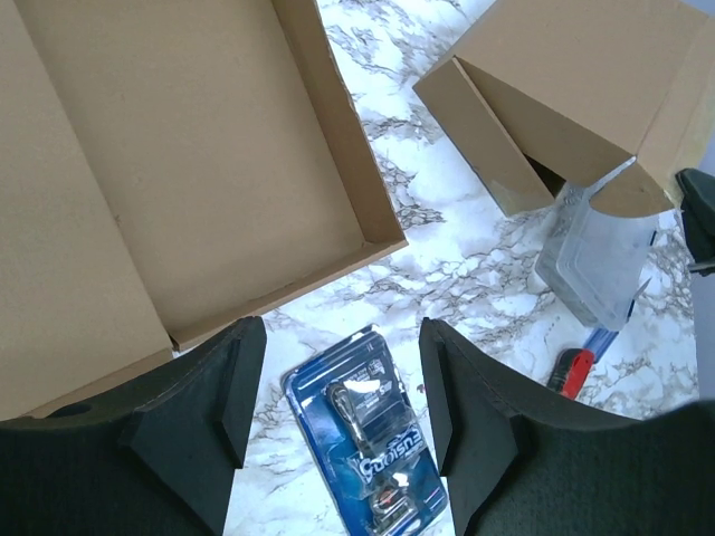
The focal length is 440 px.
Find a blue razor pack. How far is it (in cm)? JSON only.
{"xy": [346, 395], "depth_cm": 37.3}
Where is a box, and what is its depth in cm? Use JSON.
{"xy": [556, 89], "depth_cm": 39.4}
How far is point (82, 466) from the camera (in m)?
0.053
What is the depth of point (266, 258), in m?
0.348
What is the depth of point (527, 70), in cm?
40.0
